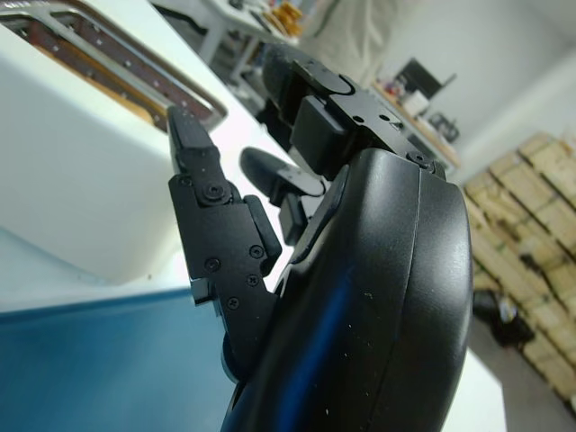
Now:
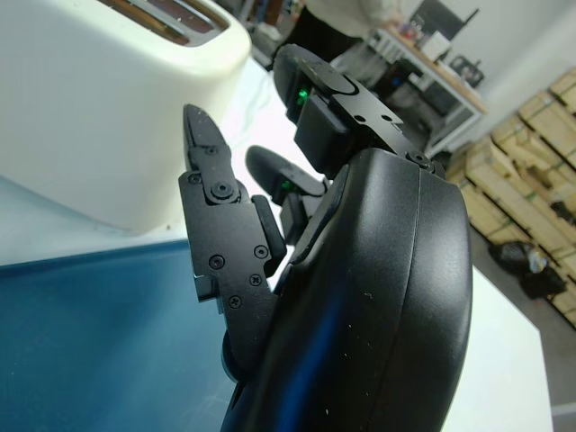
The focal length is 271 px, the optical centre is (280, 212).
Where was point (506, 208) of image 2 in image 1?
[477, 257]
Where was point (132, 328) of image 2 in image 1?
[105, 381]
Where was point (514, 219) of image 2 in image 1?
[485, 267]
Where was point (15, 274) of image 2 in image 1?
[0, 322]
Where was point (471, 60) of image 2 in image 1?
[448, 118]
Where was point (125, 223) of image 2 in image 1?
[110, 274]
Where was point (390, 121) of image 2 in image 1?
on the gripper
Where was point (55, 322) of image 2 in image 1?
[32, 373]
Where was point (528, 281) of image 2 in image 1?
[499, 329]
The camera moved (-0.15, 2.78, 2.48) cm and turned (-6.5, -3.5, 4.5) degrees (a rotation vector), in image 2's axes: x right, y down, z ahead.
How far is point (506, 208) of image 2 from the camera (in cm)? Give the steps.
In image 1: (477, 257)
Lens distortion: small
With the camera's turn undone = (477, 257) rotated by (6.5, 3.5, -4.5) degrees = (503, 211)
Disparity in x = 503 − 506 = -3 px, too small to triangulate
Depth by eye ≈ 262.7 cm
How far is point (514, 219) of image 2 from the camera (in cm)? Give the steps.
In image 1: (485, 267)
Lens distortion: small
With the camera's turn undone = (485, 267) rotated by (6.5, 3.5, -4.5) degrees = (512, 220)
Disparity in x = 512 − 514 = -2 px, too small to triangulate
Depth by eye ≈ 271.1 cm
